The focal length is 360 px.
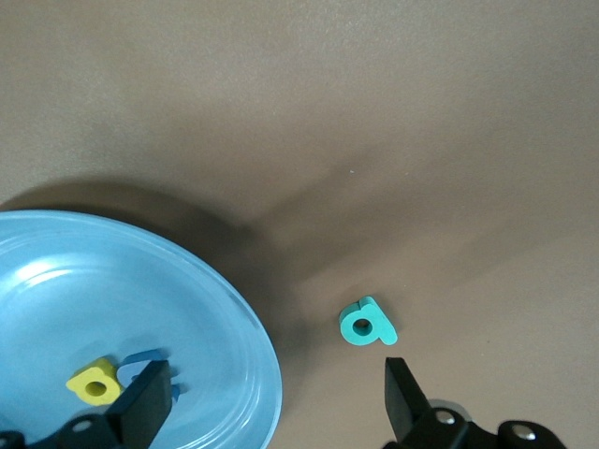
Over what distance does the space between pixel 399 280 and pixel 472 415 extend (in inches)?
4.68

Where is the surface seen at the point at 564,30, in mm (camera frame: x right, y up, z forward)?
(110, 83, 151)

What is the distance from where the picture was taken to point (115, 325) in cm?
19.2

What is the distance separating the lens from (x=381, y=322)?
19.5 cm

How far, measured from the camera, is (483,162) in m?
0.171

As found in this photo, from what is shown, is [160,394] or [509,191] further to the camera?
[509,191]

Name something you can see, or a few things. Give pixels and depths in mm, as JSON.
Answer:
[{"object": "blue plate", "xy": [112, 282], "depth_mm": 182}]

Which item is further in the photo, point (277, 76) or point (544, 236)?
point (544, 236)

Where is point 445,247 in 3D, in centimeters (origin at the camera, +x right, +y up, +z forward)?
(7.4, -1.0, 18.8)

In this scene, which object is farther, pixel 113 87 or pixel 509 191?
pixel 509 191

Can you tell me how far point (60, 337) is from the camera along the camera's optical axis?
7.58 inches

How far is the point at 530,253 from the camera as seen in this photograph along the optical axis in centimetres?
19.1

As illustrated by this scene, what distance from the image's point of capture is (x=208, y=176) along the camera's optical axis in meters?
0.167

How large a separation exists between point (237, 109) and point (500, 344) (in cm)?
19.7

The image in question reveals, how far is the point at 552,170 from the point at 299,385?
18.0cm

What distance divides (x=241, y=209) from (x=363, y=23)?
0.096 m

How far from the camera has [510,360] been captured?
219 millimetres

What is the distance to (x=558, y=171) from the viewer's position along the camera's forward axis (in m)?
0.175
